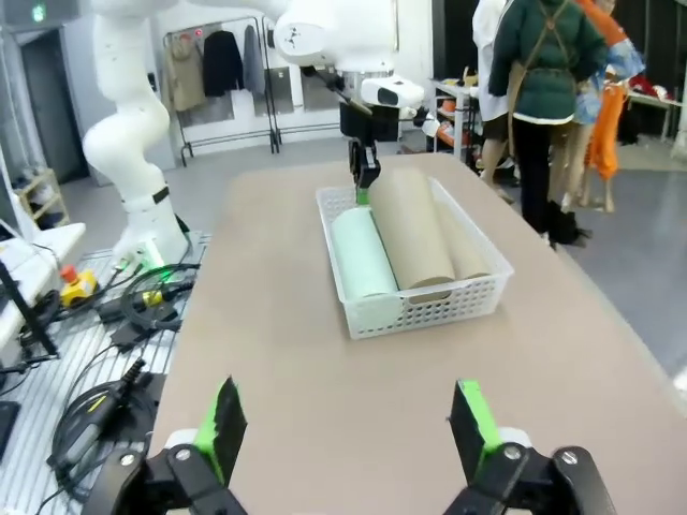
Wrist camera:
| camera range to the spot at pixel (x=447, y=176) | 0.87 m |
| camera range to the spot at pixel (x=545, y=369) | 0.40 m |
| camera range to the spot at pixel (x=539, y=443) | 0.33 m |
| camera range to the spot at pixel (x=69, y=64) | 2.76 m |
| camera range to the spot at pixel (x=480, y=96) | 2.16 m |
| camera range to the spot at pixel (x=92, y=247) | 2.47 m |
